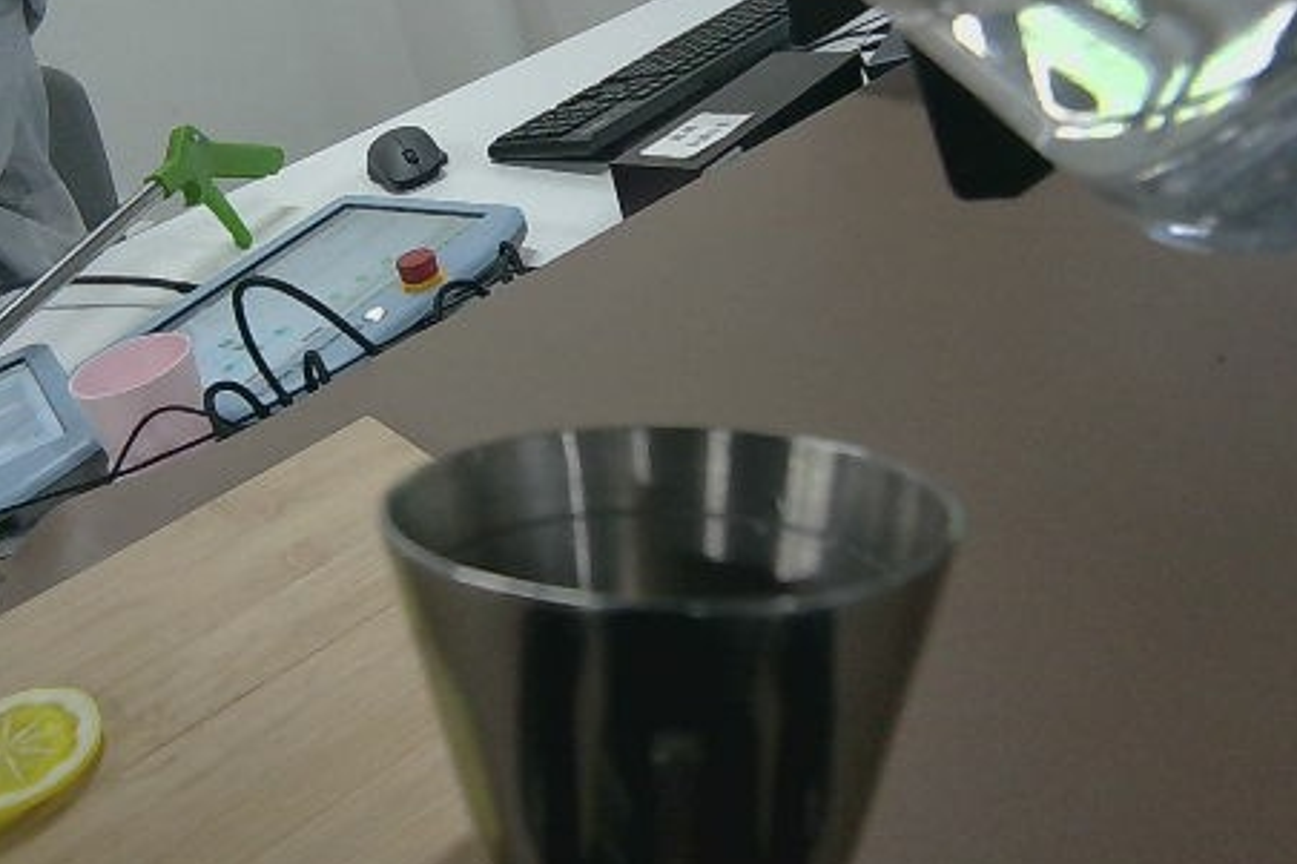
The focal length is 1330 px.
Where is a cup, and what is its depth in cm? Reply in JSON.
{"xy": [147, 374], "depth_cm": 80.3}
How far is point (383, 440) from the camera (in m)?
0.57
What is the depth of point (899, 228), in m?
0.67
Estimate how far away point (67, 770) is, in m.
0.41
